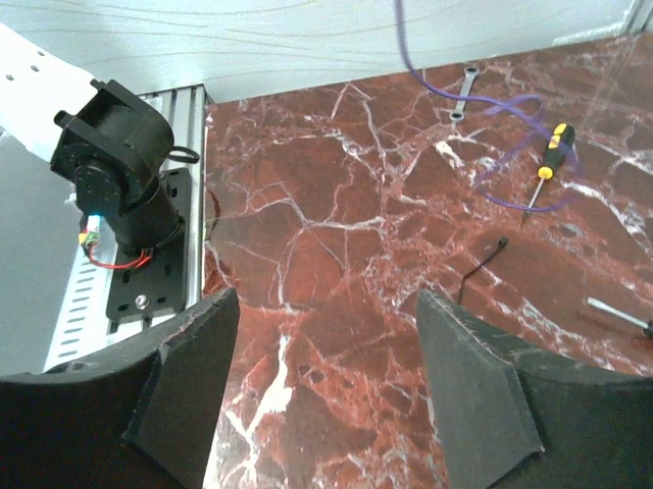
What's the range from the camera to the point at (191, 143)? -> 53.2 cm.
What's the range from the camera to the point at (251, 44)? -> 58.9 cm.
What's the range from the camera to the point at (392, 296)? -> 35.6 cm.
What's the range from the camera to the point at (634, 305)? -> 33.1 cm.
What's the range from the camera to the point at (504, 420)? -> 7.7 cm.
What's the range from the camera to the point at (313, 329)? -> 34.2 cm.
